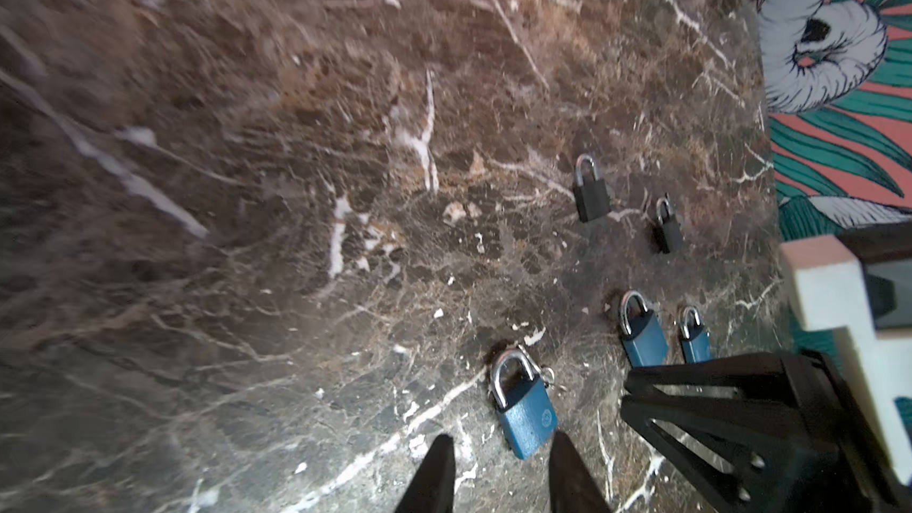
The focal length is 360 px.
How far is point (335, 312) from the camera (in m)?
0.182
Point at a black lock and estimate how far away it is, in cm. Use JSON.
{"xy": [590, 192], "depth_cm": 29.3}
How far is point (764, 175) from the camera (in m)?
0.565
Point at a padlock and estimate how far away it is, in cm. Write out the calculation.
Pixel: (526, 412)
Edge pixels: (497, 411), (547, 392)
Size in pixels = sqrt((547 - 497)^2 + (411 - 392)^2) = 53 px
Physical size: about 3.7 cm
Distance = focal length * physical size / size in pixels = 360 * 3.7 / 53 = 25.1 cm
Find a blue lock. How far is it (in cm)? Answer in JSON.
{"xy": [694, 336], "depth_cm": 37.3}
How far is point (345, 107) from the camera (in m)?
0.192
